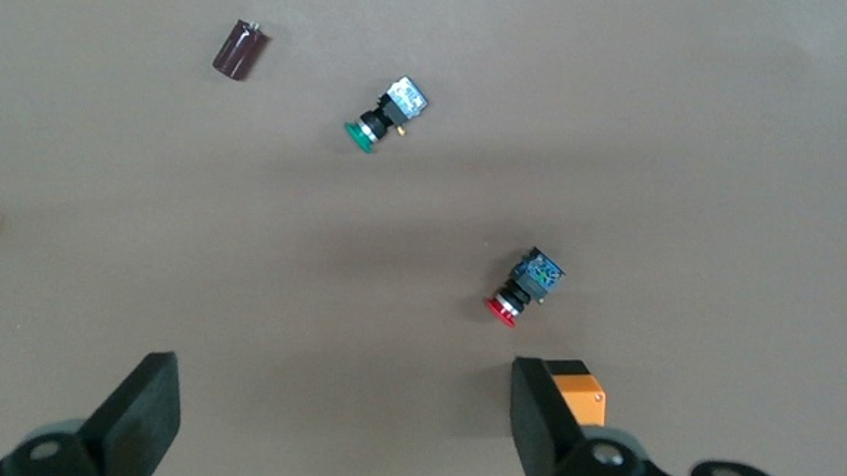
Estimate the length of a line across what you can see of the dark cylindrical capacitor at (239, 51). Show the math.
Real size ≈ 5.5 cm
Opposite edges: (226, 74), (257, 23)
Apparent size = √((257 - 226)² + (74 - 23)²) = 60 px
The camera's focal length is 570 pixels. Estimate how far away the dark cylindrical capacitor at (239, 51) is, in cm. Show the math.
Depth = focal length · real size / apparent size = 570 · 5.5 / 60 = 52.2 cm
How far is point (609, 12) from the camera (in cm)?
54.7
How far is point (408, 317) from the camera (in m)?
0.597
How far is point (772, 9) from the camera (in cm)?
54.6
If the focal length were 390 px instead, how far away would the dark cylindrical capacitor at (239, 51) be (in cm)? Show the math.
Depth = focal length · real size / apparent size = 390 · 5.5 / 60 = 35.8 cm
